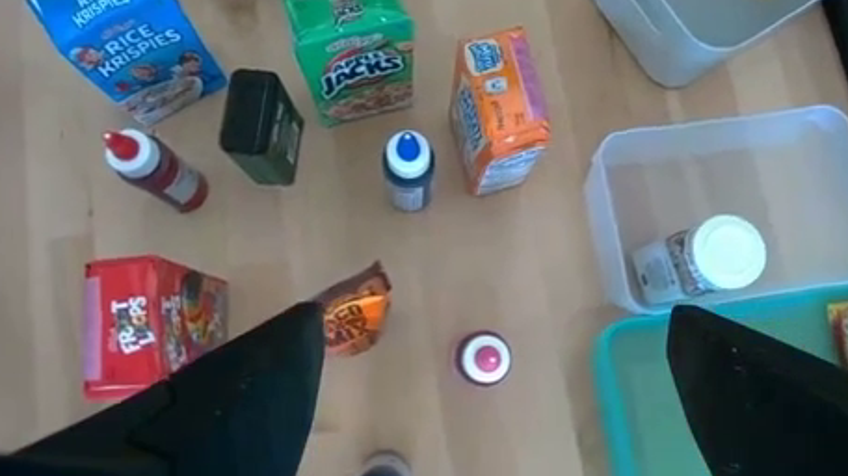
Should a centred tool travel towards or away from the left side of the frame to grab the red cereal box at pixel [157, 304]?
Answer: towards
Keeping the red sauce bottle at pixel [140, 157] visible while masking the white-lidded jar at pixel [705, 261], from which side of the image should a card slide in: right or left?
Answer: right
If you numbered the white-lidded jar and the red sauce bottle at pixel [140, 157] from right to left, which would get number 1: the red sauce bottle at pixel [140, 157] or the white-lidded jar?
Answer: the white-lidded jar
